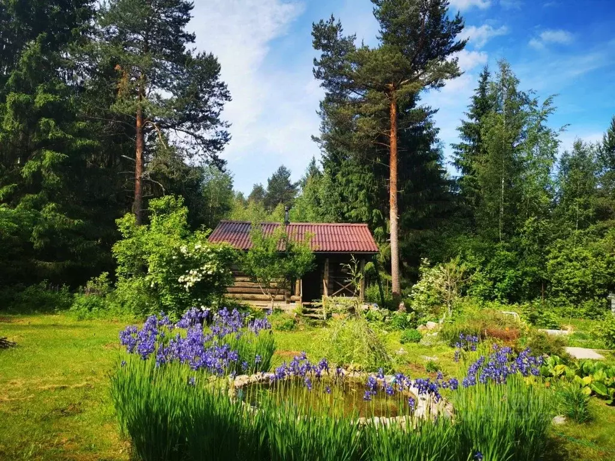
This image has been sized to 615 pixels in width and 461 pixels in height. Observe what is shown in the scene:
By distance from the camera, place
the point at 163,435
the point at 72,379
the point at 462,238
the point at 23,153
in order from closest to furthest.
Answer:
1. the point at 163,435
2. the point at 72,379
3. the point at 23,153
4. the point at 462,238

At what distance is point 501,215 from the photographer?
2136 centimetres

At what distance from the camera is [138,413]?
368 cm

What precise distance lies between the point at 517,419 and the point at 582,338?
10592mm

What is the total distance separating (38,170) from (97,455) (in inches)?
663

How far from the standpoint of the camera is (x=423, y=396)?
4.43 m

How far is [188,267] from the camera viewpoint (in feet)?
40.2

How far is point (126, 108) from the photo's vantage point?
17953mm

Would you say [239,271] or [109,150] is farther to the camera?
[109,150]

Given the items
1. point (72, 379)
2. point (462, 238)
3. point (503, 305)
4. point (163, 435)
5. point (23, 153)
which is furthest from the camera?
point (462, 238)

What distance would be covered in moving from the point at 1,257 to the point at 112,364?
1209 cm

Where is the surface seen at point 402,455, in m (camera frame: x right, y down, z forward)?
(0.67, 1.60, 2.79)

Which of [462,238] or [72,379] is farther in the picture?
[462,238]

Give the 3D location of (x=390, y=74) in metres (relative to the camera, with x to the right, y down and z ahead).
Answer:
(3.67, -6.92, 17.42)

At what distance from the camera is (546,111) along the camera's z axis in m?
22.2

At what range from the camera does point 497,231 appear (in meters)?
21.2

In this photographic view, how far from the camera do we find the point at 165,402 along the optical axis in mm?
3594

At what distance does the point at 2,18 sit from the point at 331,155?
20118 mm

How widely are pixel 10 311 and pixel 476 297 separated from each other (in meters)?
18.2

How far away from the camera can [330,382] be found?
197 inches

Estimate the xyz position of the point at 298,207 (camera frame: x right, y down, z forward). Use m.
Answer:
(-1.01, -2.69, 45.59)

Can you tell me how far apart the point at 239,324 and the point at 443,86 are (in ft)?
51.6

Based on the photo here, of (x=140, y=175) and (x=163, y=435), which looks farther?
(x=140, y=175)
